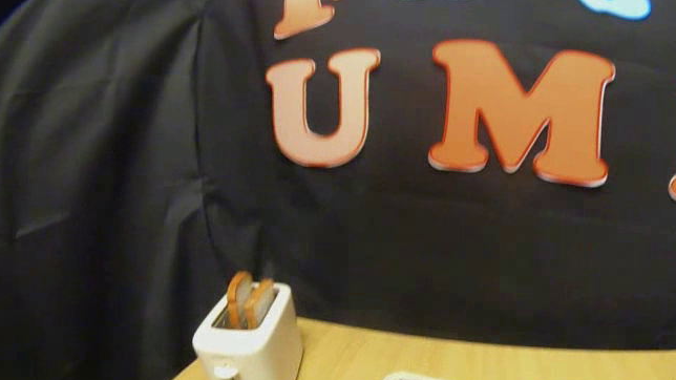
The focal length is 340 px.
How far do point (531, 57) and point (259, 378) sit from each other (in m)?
0.806

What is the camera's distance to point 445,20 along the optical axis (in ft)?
2.094

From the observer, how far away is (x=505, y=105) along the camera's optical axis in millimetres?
608

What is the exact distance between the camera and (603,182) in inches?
21.15

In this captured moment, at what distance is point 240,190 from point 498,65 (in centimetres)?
72.7

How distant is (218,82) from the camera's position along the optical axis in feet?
2.977

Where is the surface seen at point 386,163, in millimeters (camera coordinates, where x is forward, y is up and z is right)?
(741, 68, 103)

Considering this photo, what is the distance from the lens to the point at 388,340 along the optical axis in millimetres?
658

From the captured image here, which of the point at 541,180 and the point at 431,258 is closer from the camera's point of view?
the point at 541,180

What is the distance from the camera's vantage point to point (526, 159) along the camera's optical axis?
23.86 inches

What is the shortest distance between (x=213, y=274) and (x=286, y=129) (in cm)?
54.0

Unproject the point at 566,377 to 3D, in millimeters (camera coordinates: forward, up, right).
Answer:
(441, -385, 418)

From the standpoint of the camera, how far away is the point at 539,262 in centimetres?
61.7

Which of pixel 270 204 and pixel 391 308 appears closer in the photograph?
pixel 391 308

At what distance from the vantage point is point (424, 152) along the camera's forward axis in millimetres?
700

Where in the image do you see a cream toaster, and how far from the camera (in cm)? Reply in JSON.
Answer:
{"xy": [249, 356], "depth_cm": 40.1}

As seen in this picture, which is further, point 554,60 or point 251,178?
point 251,178

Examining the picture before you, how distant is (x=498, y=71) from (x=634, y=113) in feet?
0.971
